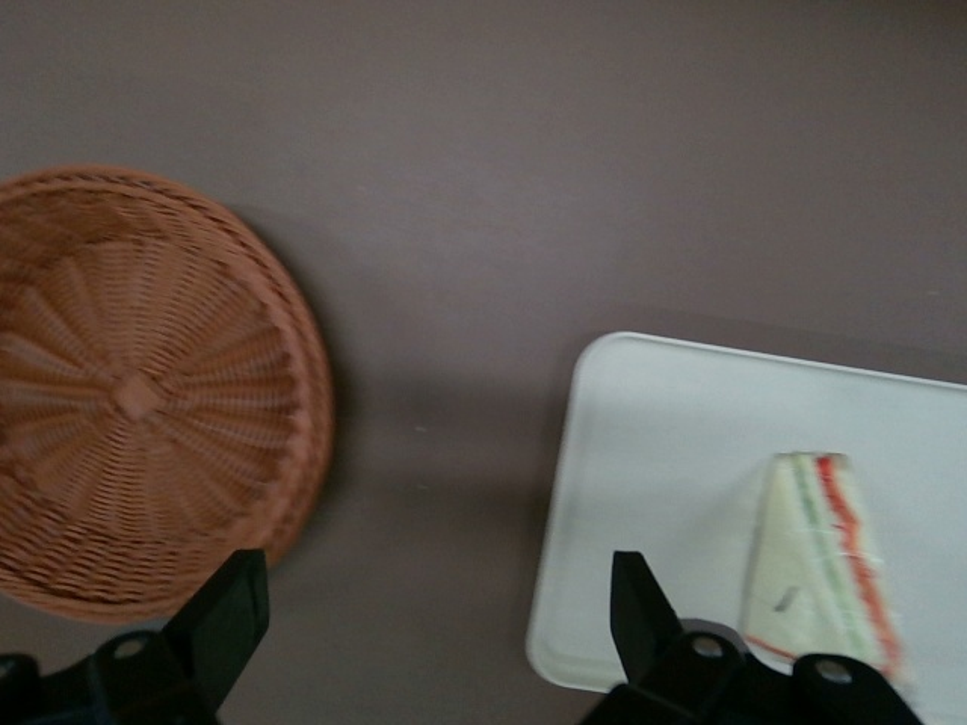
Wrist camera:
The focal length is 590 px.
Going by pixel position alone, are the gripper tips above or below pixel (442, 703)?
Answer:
above
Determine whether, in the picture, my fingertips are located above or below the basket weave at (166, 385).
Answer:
below
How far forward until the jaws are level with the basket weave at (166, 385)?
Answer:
250 mm
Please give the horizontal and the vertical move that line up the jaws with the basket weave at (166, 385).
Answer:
211 mm left, 0 mm up
